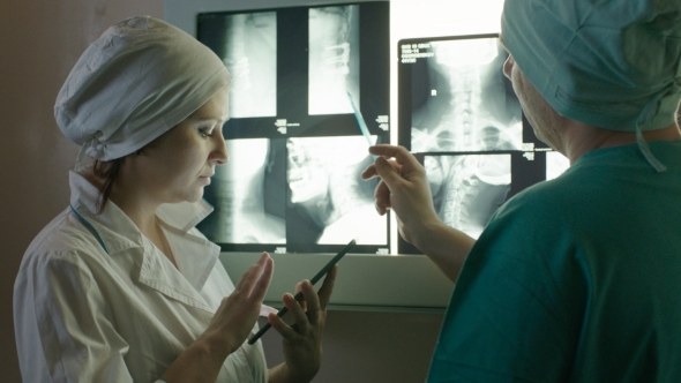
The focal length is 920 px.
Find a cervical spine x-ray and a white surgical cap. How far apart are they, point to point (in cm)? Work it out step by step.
Cervical spine x-ray: at (301, 126), depth ≈ 163.0 cm
White surgical cap: at (135, 88), depth ≈ 130.3 cm
Difference in the image plane ≈ 22.4 cm
Depth difference = 163.0 - 130.3 = 32.7 cm
Distance = √(difference in the image plane² + depth difference²) = √(22.4² + 32.7²) = 39.6 cm
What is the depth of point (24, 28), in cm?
174.4
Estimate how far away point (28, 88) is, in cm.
175.7
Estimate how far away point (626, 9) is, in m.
1.03
